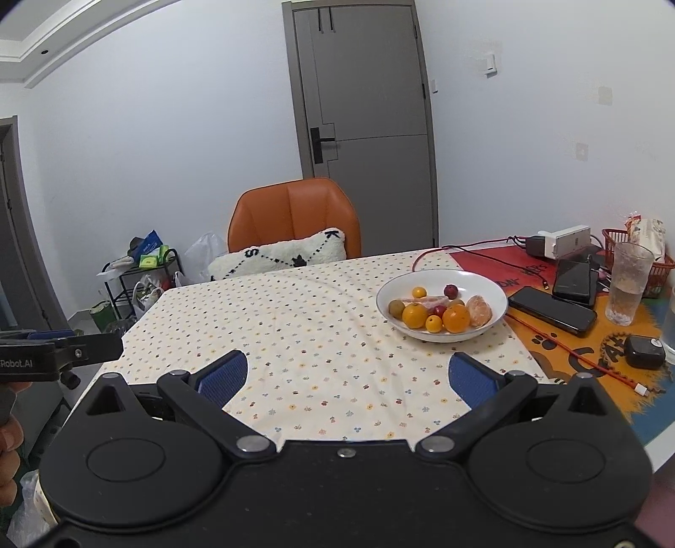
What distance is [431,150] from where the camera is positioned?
1956 millimetres

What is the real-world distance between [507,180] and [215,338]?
48.64 inches

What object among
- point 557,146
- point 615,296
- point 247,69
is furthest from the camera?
point 247,69

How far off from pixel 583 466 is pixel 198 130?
225.5cm

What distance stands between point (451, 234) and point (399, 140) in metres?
0.708

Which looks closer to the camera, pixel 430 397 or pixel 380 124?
pixel 430 397

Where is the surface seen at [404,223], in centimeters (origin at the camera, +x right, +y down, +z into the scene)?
(40.0, -38.3, 214.8)

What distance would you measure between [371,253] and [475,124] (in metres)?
1.161

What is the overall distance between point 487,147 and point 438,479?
1519 millimetres

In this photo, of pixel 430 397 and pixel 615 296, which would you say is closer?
pixel 430 397

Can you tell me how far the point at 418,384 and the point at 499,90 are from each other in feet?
4.109

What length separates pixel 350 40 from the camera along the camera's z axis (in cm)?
161.0

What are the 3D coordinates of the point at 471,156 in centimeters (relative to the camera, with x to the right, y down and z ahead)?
(63.9, -62.7, 144.2)

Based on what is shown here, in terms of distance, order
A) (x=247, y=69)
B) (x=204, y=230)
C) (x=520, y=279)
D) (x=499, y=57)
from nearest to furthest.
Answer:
(x=520, y=279) < (x=499, y=57) < (x=247, y=69) < (x=204, y=230)

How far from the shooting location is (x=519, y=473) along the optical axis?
0.043 metres

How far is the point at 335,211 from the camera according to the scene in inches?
44.05

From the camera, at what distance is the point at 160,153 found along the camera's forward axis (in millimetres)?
1786

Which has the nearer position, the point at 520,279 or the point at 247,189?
the point at 520,279

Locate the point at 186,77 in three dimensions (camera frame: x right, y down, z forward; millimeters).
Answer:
(-1081, -1352, 1599)

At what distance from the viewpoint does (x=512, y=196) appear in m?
1.155

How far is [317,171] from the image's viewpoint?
1956 millimetres

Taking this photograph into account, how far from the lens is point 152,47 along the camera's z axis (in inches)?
56.91

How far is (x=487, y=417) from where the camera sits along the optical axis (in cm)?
6.5
